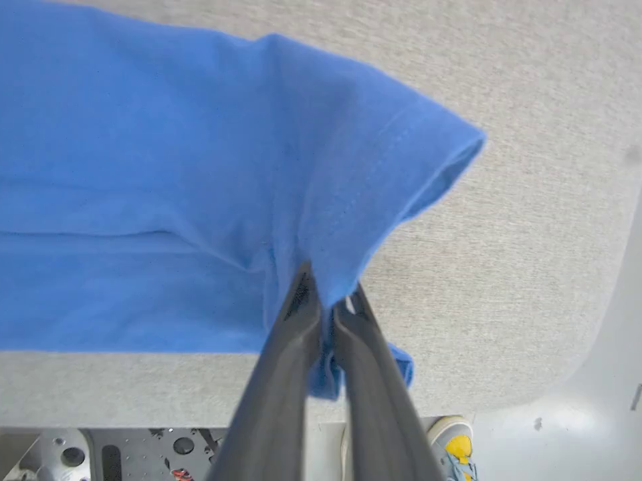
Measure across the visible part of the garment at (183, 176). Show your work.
Real size ≈ 14.4 cm
Opposite edges: (182, 352), (185, 27)
Size in pixels = √((185 − 182)² + (352 − 27)²) = 325 px
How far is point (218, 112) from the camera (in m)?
0.137
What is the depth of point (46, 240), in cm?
13.6
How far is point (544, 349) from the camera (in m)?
0.241
